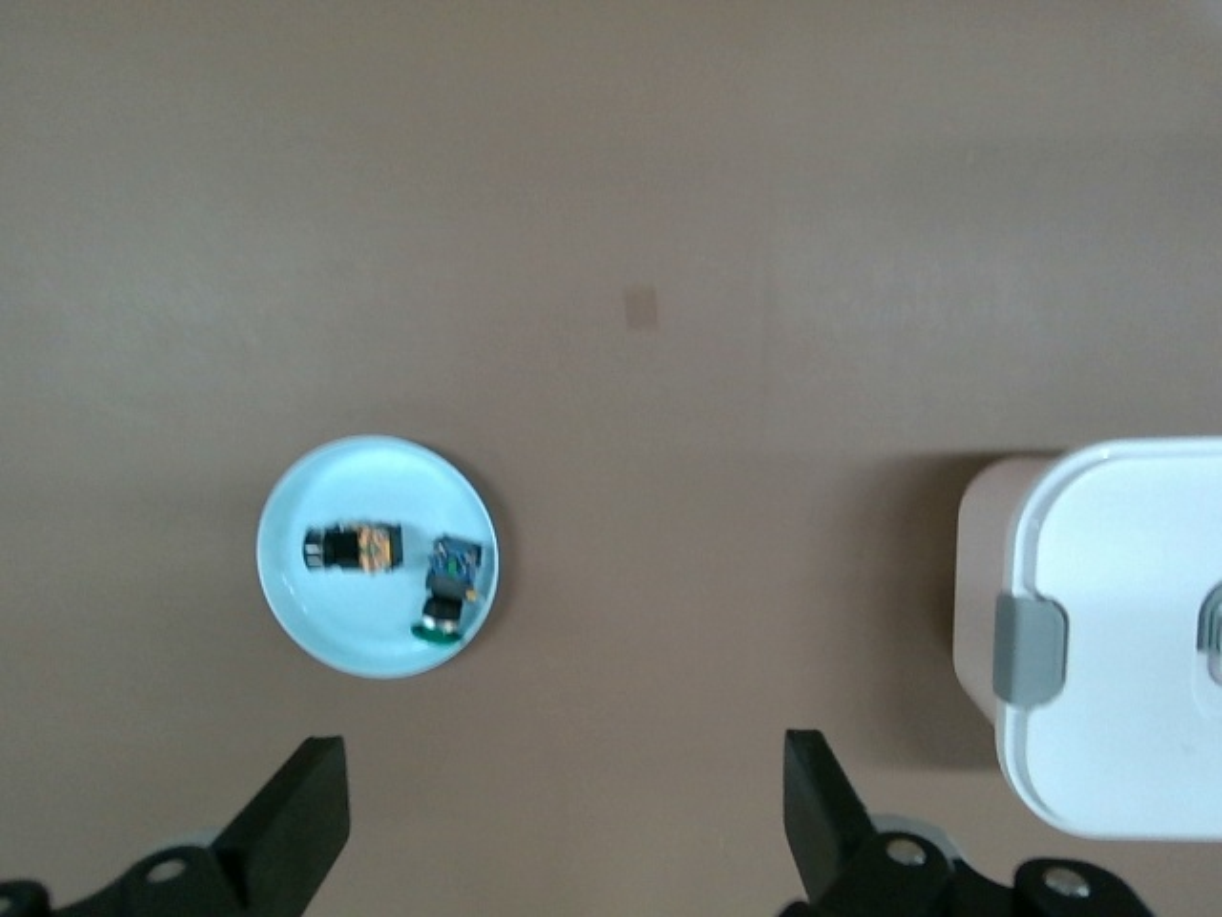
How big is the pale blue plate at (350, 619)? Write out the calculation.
Actual span ≈ 18.8 cm
Opposite edges: (377, 436), (377, 677)
Apparent span = 677 − 436 = 241 px
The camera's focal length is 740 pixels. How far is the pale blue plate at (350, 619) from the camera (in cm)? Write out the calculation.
Distance = focal length × actual span ÷ apparent span = 740 × 18.8 ÷ 241 = 57.7 cm
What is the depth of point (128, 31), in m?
0.539
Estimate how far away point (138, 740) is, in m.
0.600
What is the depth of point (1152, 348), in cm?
54.9
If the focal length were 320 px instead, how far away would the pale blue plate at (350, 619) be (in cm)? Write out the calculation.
Distance = focal length × actual span ÷ apparent span = 320 × 18.8 ÷ 241 = 25.0 cm
